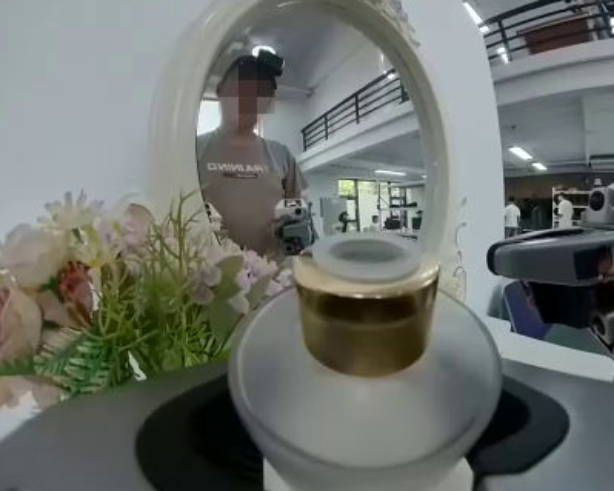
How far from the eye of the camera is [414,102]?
0.417 meters

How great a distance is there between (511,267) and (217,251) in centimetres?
20.0

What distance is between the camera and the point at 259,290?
0.194 meters

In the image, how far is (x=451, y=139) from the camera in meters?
0.417

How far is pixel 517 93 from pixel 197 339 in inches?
126.45

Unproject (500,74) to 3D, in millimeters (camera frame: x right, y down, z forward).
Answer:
(2026, -1946, 1649)

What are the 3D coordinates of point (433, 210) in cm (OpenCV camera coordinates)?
(26.8, -7.8, 44.6)

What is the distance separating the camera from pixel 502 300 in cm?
71.1

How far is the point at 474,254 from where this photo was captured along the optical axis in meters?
0.558

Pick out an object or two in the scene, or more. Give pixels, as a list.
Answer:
- small container (365,365)

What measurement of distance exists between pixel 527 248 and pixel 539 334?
1006 mm

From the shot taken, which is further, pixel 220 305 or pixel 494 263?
pixel 220 305

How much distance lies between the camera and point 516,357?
401mm

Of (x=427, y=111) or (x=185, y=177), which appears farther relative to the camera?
(x=427, y=111)

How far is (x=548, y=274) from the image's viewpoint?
101 millimetres

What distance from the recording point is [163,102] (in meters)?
0.203

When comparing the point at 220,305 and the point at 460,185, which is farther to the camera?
the point at 460,185

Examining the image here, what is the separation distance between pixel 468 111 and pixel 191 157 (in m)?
0.708
